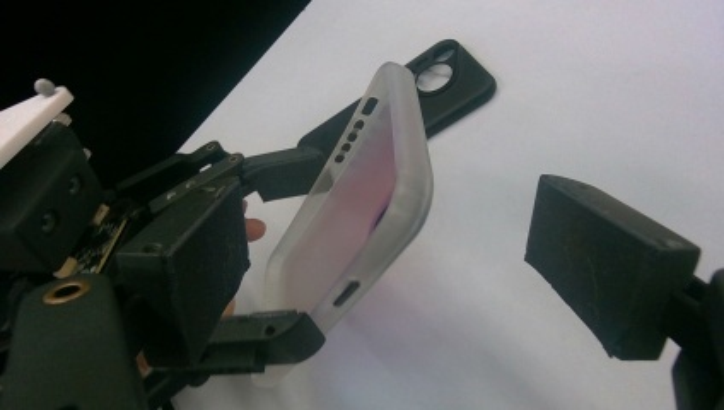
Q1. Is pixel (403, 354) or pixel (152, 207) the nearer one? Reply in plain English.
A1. Between pixel (152, 207) and pixel (403, 354), the nearer to the camera turns out to be pixel (152, 207).

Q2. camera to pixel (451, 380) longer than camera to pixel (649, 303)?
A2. yes

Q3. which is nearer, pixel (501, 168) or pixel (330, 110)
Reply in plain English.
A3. Between pixel (501, 168) and pixel (330, 110), the one closer to the camera is pixel (501, 168).

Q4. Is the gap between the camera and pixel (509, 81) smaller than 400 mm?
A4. yes

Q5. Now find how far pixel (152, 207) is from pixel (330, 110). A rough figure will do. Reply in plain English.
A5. The segment joining pixel (330, 110) and pixel (152, 207) has a length of 218 mm.

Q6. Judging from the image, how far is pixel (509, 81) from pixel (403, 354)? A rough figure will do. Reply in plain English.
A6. Between pixel (509, 81) and pixel (403, 354), the distance is 202 mm.

